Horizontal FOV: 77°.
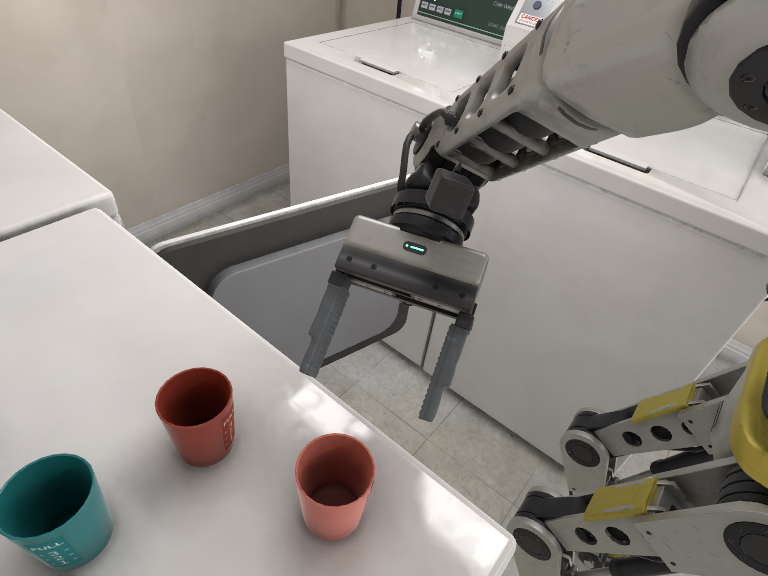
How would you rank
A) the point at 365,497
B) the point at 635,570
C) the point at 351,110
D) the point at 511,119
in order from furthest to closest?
the point at 351,110
the point at 635,570
the point at 365,497
the point at 511,119

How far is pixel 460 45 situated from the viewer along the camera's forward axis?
4.977ft

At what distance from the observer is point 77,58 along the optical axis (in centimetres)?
155.5

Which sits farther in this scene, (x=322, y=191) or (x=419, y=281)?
(x=322, y=191)

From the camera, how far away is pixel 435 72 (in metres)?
1.30

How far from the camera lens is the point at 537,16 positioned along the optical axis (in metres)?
1.17

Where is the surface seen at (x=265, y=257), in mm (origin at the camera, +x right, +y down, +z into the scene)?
(-211, -54, 865)

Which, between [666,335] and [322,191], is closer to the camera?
[666,335]

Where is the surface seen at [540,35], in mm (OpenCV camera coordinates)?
(75, -120, 231)

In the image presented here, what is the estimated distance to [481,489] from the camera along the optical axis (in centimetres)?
140.9

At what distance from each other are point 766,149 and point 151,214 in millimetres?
2084

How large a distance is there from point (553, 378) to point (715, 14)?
1.28 m

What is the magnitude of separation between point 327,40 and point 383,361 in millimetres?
1045

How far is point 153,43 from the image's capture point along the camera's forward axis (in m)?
1.71

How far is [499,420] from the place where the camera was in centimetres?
154.7

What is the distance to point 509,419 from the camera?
4.968 feet

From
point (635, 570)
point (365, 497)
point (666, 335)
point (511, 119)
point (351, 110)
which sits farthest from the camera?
point (351, 110)

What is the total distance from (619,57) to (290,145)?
58.70 inches

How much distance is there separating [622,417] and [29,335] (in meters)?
0.97

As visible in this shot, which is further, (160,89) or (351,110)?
(160,89)

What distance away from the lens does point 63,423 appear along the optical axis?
1.450 ft

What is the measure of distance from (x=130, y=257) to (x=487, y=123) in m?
0.51

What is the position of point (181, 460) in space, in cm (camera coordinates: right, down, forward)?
(-17.8, 15.2, 42.7)
